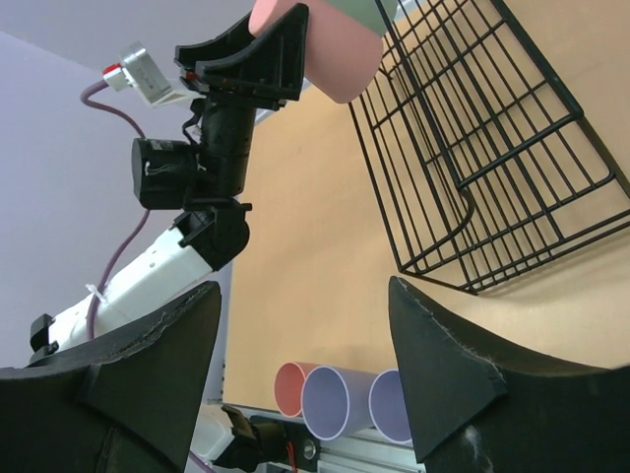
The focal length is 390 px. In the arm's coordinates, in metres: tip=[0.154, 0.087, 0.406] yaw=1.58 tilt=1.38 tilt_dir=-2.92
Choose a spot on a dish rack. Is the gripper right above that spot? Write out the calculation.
Dish rack: pixel (530, 167)
Going straight down, the gripper lands at: (603, 358)
Offset right in the image ≈ -0.015 m
Offset up in the image ≈ 0.230 m
Image right, in the arm's axes = (cos(yaw), sin(yaw)) = (cos(1.58), sin(1.58)) = (-0.009, 1.000)
Image up, in the arm's axes = (-sin(yaw), cos(yaw)) = (-1.000, -0.009)
Move = offset right · image right + offset up · image up = -0.015 · (-0.009, 1.000) + 0.230 · (-1.000, -0.009) = (-0.230, -0.017) m
Goal = tip + move = (0.154, 0.087) + (-0.230, -0.017) = (-0.076, 0.070) m
Distance to move = √((-0.230)² + (-0.017)²) = 0.231 m
Lined up (within 0.02 m)? 0.231 ≥ 0.02, so no
